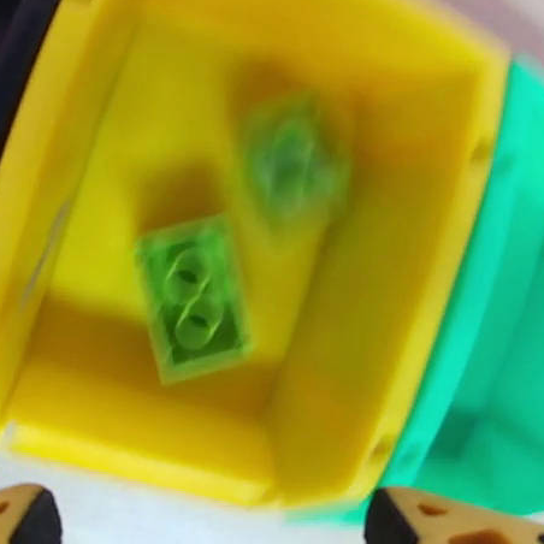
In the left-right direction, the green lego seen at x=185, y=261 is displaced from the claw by 1 cm left.
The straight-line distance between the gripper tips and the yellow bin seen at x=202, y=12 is 15 cm.
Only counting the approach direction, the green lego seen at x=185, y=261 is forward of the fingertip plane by 9 cm.
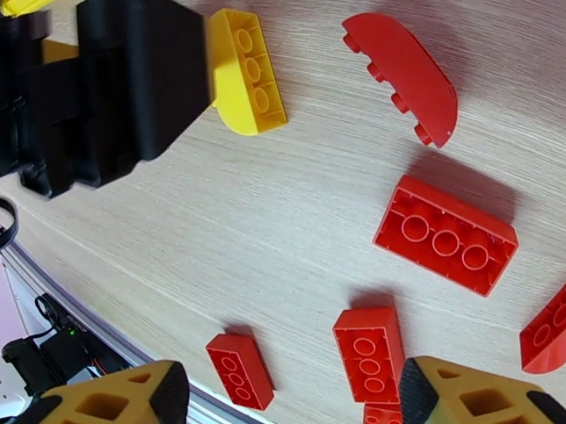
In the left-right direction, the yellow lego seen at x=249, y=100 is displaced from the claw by 2 cm left.
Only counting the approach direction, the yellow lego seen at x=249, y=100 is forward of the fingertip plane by 11 cm.
